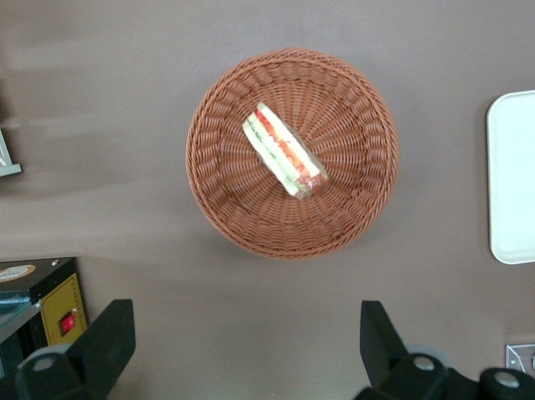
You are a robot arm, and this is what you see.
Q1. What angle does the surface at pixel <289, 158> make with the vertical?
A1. around 50 deg

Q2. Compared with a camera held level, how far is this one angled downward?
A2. around 76 deg

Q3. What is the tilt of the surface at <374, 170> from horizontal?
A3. around 60 deg

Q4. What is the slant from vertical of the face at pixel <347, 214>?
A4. around 41 deg

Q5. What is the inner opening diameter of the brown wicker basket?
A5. around 0.275 metres

